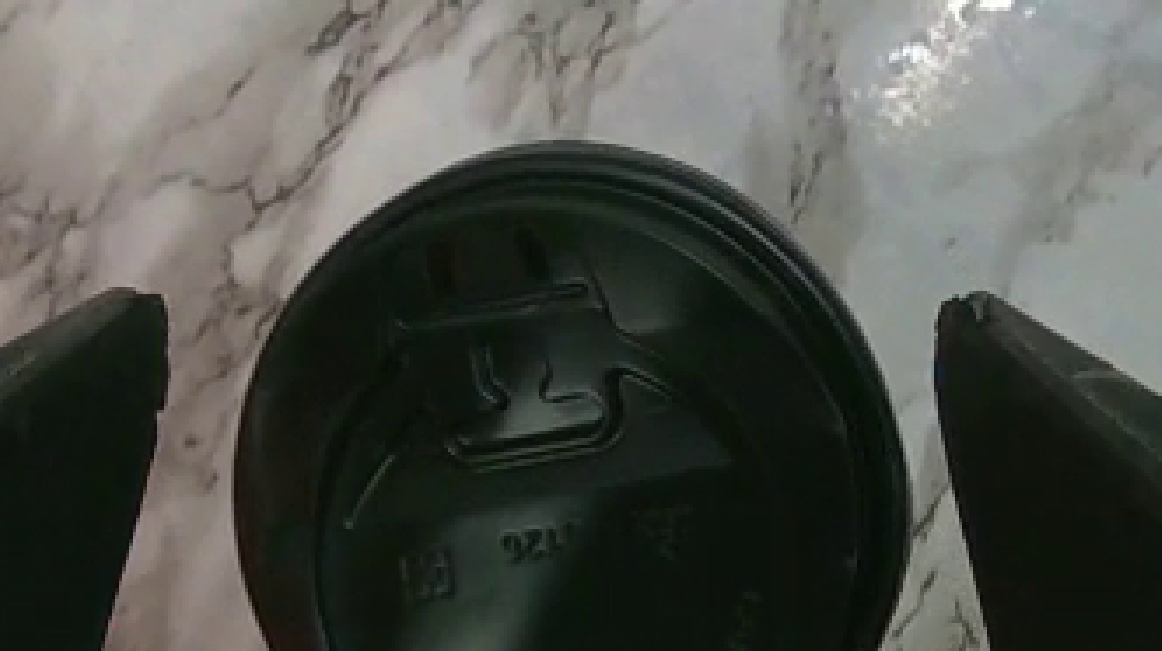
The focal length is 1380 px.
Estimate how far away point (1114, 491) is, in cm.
9.7
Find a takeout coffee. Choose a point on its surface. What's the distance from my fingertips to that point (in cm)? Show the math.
Where the fingertips would meet: at (545, 316), depth ≈ 14.9 cm
Takeout coffee: at (572, 488), depth ≈ 17.1 cm
Ahead = object depth - fingertip depth = 17.1 - 14.9 = 2.2 cm
Right of the fingertips ≈ 0.2 cm
Down from the fingertips ≈ 2.4 cm
Distance = √(ahead² + right² + down²) = √(2.2² + 0.2² + 2.4²) = 3.3 cm
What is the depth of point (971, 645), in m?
0.27
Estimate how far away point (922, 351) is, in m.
0.28
